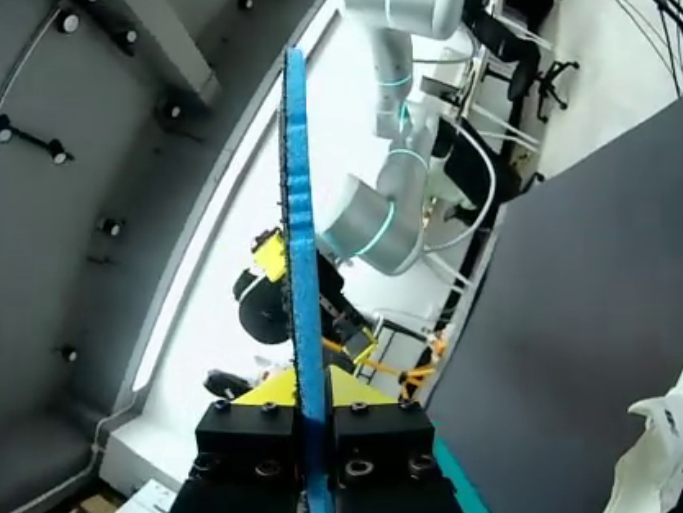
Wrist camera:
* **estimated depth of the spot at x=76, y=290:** 252.9 centimetres
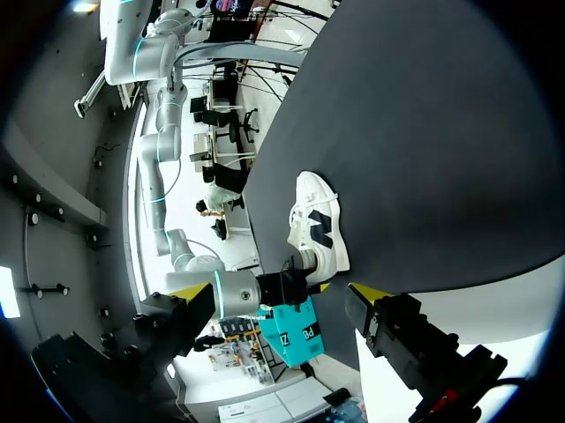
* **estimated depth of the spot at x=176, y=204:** 323.3 centimetres
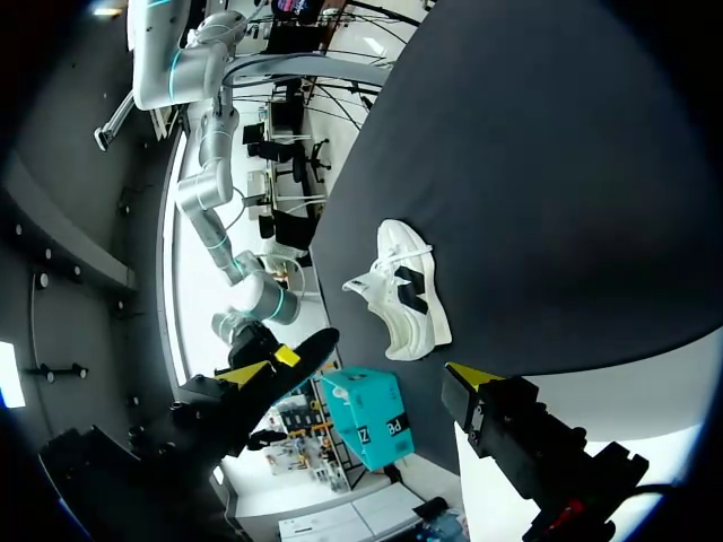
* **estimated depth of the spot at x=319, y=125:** 328.4 centimetres
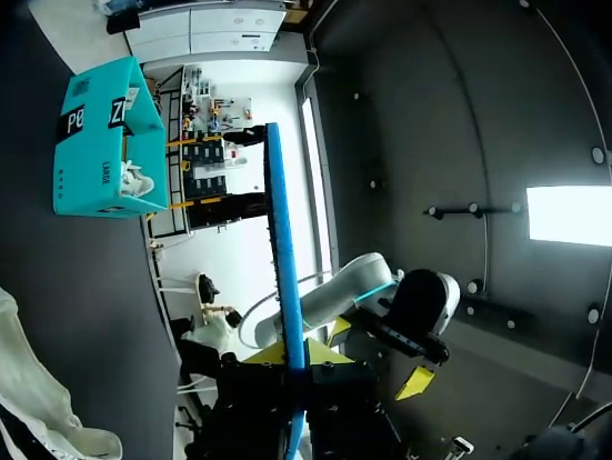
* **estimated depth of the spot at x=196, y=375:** 283.2 centimetres
